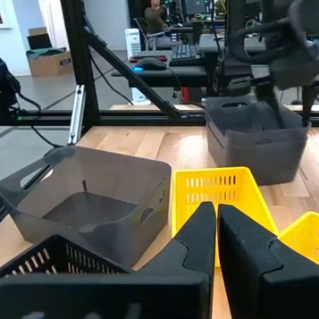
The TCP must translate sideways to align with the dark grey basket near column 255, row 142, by 0.085 m to the right.
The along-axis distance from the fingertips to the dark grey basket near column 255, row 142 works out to 0.332 m.
